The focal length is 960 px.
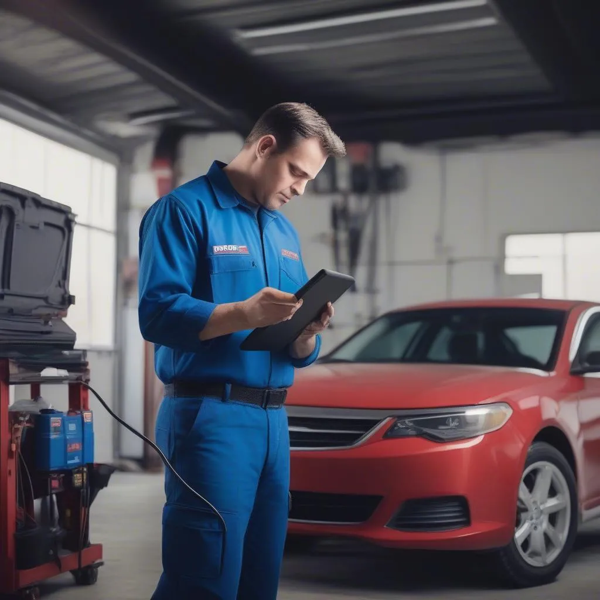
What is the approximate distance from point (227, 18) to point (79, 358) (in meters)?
3.89

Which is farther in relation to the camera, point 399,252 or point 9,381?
point 399,252

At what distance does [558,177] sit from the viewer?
9.48 m

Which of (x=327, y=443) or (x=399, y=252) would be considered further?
(x=399, y=252)

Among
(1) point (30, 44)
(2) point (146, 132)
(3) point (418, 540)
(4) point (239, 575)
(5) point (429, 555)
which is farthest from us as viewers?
(2) point (146, 132)

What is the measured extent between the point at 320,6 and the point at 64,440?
4106mm

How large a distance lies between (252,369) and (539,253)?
779 centimetres

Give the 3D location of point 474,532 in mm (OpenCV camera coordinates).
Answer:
(711, 948, 3928)

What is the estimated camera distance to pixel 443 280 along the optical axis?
32.2ft

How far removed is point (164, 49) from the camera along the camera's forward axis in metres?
7.80

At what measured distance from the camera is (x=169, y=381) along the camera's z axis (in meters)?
2.21

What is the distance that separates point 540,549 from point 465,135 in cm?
611

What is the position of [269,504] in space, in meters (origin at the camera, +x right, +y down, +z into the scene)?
(-0.07, 0.48, 2.24)

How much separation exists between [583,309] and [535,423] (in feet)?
3.80

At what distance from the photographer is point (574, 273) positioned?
9.45m

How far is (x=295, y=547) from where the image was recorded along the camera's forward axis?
5.00 m

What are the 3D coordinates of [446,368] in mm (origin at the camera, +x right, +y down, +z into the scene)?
(714, 336, 4703)

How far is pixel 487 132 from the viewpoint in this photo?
9.62m

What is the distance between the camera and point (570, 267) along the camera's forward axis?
945 centimetres

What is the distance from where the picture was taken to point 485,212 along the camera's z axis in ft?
32.0

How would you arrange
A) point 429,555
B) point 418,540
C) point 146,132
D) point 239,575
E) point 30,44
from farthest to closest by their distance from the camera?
point 146,132, point 30,44, point 429,555, point 418,540, point 239,575

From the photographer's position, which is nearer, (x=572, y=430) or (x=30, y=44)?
(x=572, y=430)

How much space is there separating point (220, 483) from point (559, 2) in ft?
19.7
